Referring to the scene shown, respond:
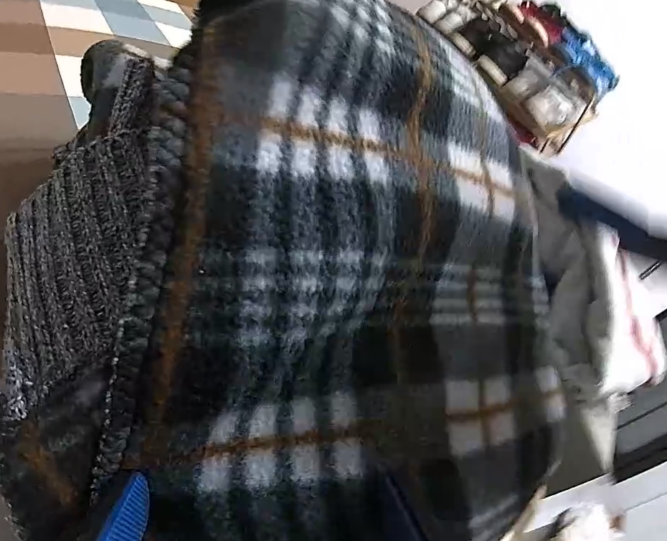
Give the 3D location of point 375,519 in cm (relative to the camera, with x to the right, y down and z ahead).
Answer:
(1.4, 6.7, 10.8)

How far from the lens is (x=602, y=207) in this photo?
0.196 meters

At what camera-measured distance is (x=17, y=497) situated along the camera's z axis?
82mm

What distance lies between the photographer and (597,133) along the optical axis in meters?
1.213

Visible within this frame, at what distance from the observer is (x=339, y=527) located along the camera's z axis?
0.346ft

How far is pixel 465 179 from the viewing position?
0.443ft

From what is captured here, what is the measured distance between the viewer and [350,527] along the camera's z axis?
0.106 metres

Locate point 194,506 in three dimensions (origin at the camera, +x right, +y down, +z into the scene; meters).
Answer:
(-0.033, 0.057, 0.093)

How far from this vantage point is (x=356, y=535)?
0.106 metres

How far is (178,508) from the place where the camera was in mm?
92

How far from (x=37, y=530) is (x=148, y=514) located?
0.033 metres

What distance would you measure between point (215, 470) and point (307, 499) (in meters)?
0.026

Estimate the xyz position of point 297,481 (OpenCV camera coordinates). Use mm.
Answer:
(-8, 54, 104)

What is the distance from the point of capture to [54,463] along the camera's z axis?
8.5cm
